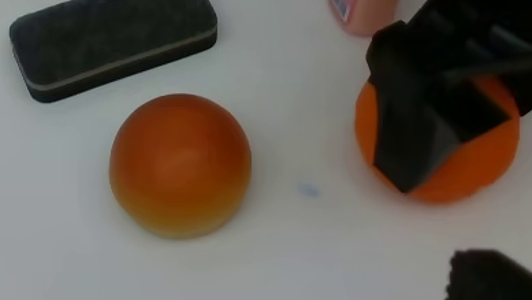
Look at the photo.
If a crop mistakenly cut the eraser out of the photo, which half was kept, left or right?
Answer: right
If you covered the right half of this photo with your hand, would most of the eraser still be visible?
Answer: yes
